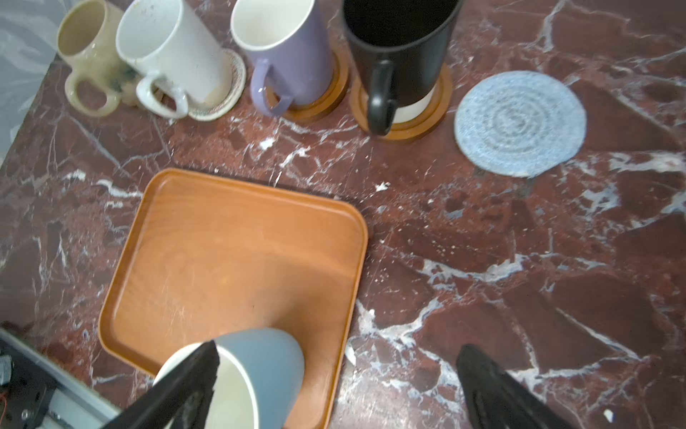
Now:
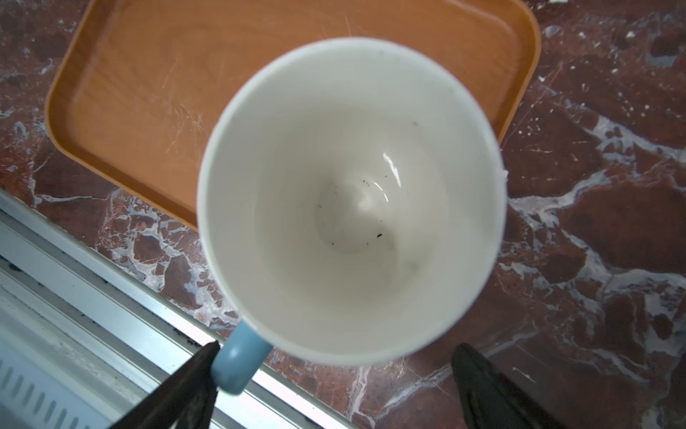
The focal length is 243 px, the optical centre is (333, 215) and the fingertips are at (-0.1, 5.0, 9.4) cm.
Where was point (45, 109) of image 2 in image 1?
[98, 324]
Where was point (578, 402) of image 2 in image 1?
out of view
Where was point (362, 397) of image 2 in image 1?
out of view
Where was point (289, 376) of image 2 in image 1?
out of view
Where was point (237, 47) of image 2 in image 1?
[201, 259]
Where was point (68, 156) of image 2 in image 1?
[109, 352]
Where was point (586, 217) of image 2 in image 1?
[433, 335]
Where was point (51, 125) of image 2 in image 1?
[101, 333]
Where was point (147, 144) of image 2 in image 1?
[154, 333]
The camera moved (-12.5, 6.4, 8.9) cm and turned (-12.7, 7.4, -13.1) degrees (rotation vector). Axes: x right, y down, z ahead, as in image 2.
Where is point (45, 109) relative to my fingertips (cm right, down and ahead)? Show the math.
Match in image 1: (98, 324)
Lens distortion: small, but non-square pixels can throw off triangulation
Estimated depth ≈ 18.2 cm
Right of the camera ≈ -21.7 cm
Down from the camera ≈ -7.5 cm
Offset = (right, down, depth) - fingertips = (-21.7, -7.5, 18.2) - (-0.1, 5.0, 9.4) = (-21.6, -12.5, 8.8) cm
Would closing now pinch that exact spot? no
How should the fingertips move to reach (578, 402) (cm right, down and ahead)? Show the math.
Match in image 1: out of view, so can't triangulate
Estimated depth ≈ 15.4 cm
Right of the camera ≈ 15.7 cm
Down from the camera ≈ 11.1 cm
Offset = (right, down, depth) - fingertips = (15.7, 11.1, 15.4) - (-0.1, 5.0, 9.4) = (15.8, 6.1, 6.0) cm
Would closing now pinch that exact spot? no
